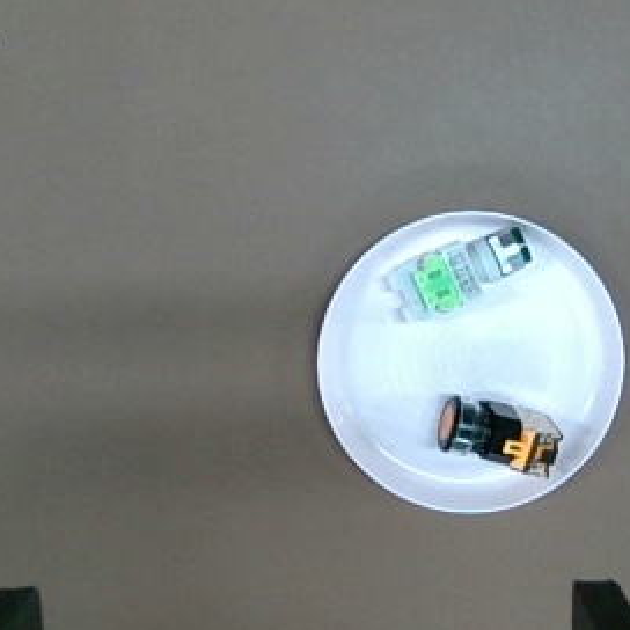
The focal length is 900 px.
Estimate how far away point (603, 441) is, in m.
0.560
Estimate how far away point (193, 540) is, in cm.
57.0
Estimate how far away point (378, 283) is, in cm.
55.0
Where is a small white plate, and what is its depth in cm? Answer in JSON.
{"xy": [538, 346], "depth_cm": 55.2}
